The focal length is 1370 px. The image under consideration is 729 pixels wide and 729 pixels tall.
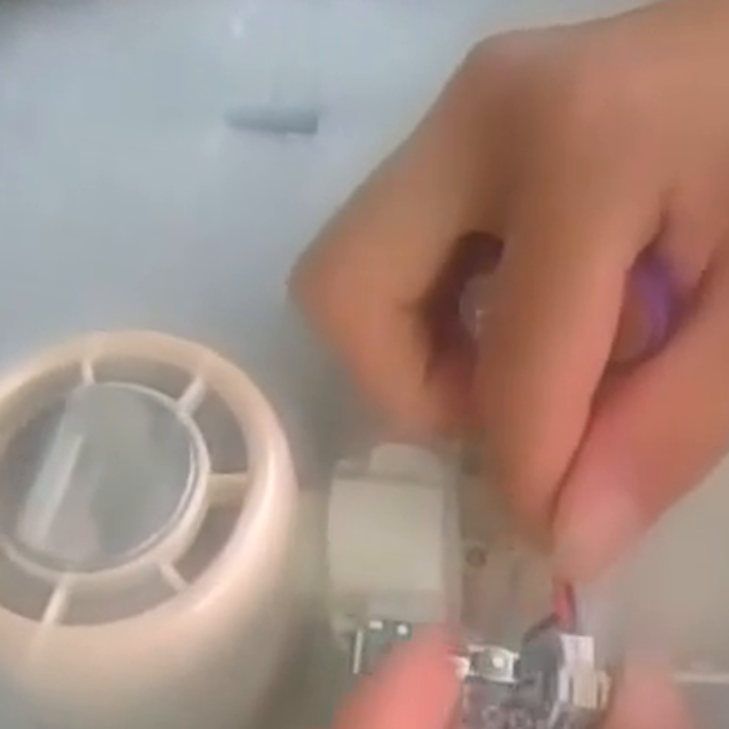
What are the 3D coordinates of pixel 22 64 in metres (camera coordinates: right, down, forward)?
(-0.079, -0.070, 0.315)

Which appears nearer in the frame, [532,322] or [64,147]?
[532,322]

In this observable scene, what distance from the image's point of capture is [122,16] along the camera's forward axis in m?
0.324

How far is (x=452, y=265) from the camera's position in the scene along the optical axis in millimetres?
216

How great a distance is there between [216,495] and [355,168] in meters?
0.118

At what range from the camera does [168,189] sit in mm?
301

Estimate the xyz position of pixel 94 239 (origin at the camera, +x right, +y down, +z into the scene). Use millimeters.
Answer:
(-58, -27, 294)

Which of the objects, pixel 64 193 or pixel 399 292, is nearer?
pixel 399 292

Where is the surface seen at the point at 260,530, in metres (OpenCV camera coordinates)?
(-0.015, 0.024, 0.203)

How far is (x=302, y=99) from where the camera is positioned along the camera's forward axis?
311 mm

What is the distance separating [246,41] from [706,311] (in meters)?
0.152

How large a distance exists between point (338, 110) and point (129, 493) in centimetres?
13.3

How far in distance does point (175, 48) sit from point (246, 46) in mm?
17

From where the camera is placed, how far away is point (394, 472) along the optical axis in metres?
0.226

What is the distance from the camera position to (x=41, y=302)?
0.287m

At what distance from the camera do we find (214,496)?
0.205 m

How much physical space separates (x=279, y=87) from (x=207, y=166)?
2.6 centimetres

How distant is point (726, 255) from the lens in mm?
209

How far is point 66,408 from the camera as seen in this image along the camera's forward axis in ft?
0.695

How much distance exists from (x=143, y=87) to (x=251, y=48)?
0.088 ft
